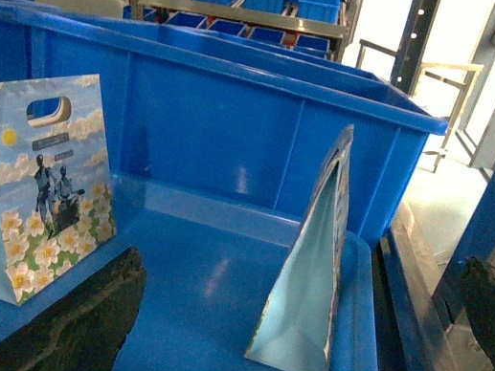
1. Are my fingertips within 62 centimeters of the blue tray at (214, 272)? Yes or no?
Yes
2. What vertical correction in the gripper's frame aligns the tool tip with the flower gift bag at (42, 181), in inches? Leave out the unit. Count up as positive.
-3.1
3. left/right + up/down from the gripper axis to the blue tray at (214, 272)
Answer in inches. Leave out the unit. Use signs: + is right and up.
[-2.4, -7.4]
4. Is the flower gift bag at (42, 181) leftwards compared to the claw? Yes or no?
Yes
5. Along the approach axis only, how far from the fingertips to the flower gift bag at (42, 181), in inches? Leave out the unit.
6.6
